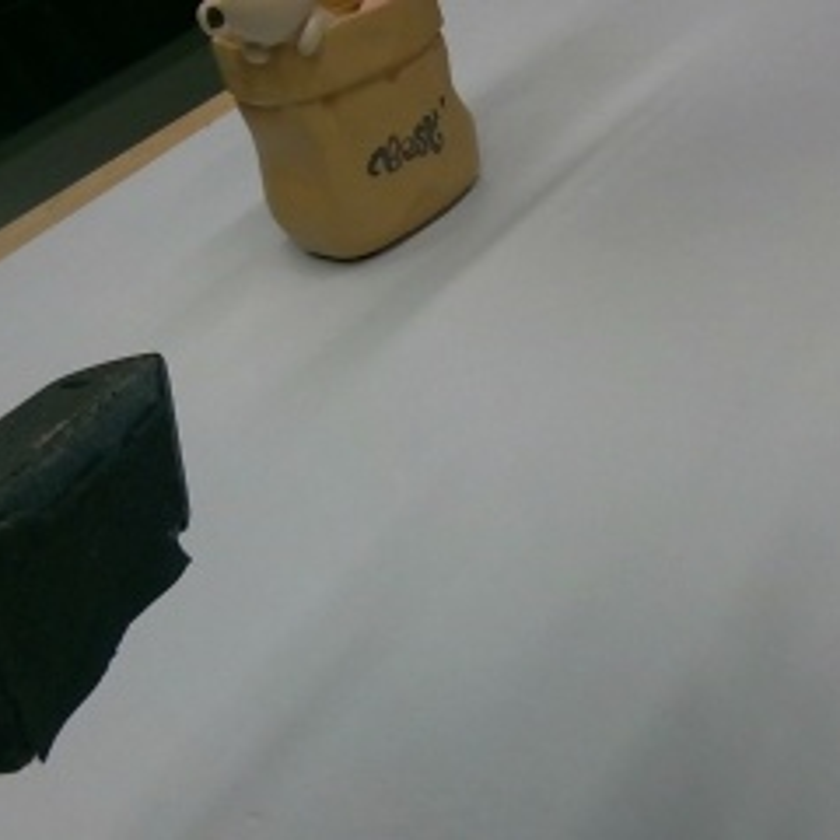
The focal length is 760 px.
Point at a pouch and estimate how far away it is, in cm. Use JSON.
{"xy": [351, 127], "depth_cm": 24.9}
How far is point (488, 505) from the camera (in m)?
0.188
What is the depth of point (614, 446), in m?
0.191
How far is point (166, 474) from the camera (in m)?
0.089
